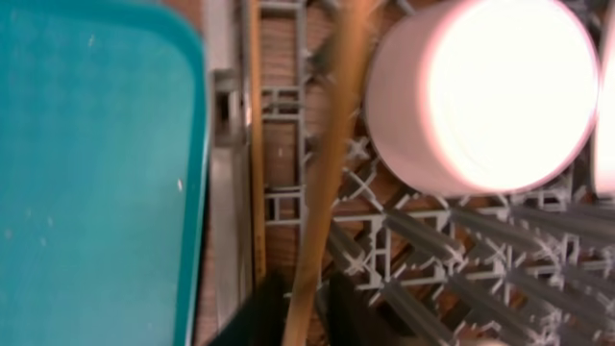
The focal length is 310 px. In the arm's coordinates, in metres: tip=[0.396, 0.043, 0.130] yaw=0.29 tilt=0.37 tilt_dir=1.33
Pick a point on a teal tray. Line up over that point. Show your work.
Teal tray: at (103, 121)
Going straight down, the gripper lands at: (270, 204)
Offset right in the picture ≈ -0.107 m
Offset up in the picture ≈ 0.056 m
Picture right, in the arm's axes = (cos(yaw), sin(yaw)) = (cos(0.29), sin(0.29)) = (0.958, 0.286)
Picture up, in the arm's axes = (-sin(yaw), cos(yaw)) = (-0.286, 0.958)
Move = offset right · picture right + offset up · picture up = -0.107 · (0.958, 0.286) + 0.056 · (-0.286, 0.958) = (-0.119, 0.023) m
Target = tip + move = (0.396, 0.043) + (-0.119, 0.023) = (0.277, 0.066) m
Distance to move = √((-0.119)² + 0.023²) = 0.121 m
Lined up before the move (within 0.02 m)? 0.121 ≥ 0.02, so no
